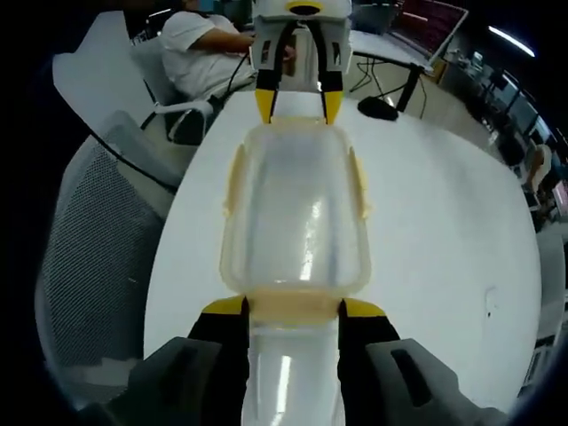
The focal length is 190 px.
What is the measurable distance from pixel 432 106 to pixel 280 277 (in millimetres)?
2446

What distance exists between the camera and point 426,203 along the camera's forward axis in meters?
0.259

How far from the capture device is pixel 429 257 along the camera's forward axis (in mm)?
220

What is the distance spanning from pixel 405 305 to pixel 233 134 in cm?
39.4

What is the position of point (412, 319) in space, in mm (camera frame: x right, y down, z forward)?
(161, 138, 183)

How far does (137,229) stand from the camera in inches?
8.79

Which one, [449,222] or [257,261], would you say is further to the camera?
[449,222]

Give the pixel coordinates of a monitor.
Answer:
(431, 22)

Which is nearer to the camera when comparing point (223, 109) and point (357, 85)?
point (223, 109)

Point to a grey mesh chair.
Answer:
(90,257)

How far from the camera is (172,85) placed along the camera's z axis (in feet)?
1.806

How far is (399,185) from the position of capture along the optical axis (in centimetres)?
27.3

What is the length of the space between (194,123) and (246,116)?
60.4 cm

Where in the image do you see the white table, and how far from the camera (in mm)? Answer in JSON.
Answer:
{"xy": [445, 222], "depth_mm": 245}

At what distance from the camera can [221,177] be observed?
274 millimetres

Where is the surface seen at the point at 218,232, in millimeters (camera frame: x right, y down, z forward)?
(-96, 22, 235)

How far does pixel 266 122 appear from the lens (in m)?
0.197

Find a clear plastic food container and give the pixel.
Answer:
[297,209]

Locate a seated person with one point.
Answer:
(200,44)

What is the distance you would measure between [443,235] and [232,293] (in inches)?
12.88

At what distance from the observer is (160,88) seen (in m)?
0.514

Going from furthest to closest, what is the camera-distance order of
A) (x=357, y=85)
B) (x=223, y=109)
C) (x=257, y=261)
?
(x=357, y=85), (x=223, y=109), (x=257, y=261)
